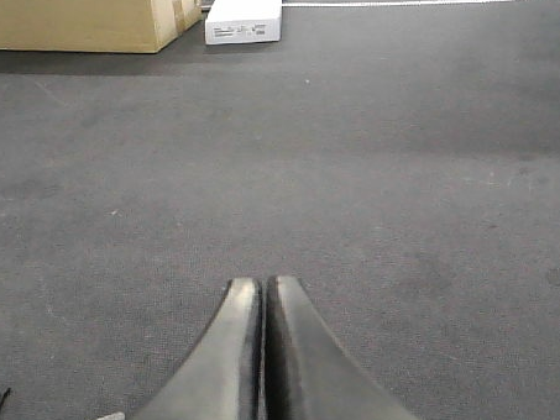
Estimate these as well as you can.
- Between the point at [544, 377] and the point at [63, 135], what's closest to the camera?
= point at [544, 377]
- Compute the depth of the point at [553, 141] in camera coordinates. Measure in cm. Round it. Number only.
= 71
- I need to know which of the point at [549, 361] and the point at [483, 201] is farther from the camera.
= point at [483, 201]
